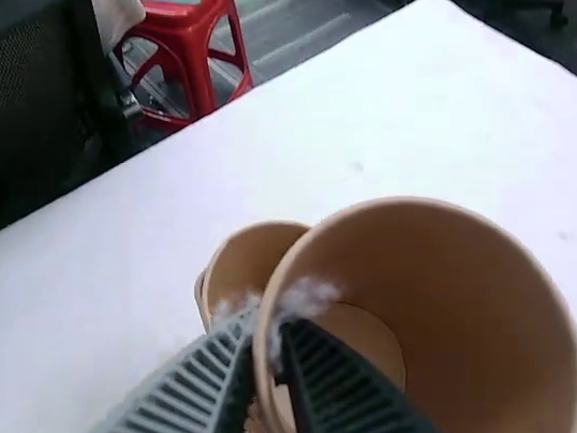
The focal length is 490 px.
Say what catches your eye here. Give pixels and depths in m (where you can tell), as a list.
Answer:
- red stool (182, 49): 1.118 m
- brown paper cup (434, 308)

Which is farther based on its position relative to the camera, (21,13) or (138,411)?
(21,13)

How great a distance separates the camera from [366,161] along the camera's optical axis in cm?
52.0

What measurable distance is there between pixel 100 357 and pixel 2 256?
14.3cm

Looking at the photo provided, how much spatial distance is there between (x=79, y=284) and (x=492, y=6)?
1780 millimetres

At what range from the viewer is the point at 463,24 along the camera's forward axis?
63.2 centimetres

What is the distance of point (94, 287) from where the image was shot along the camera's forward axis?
0.441 m

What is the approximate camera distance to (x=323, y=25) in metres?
1.812

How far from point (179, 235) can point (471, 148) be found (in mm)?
322

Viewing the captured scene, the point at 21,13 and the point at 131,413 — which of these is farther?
the point at 21,13

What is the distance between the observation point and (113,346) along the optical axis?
41.4 centimetres

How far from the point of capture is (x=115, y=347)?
0.414 m

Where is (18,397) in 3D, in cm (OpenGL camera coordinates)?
(-21.9, -14.7, -39.2)

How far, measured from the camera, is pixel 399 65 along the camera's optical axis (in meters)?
0.592

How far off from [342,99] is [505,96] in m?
0.189

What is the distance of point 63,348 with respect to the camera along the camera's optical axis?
16.26 inches

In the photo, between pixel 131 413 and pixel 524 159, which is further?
pixel 524 159

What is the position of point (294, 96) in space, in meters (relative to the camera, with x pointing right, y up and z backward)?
(0.007, 0.138, -0.565)
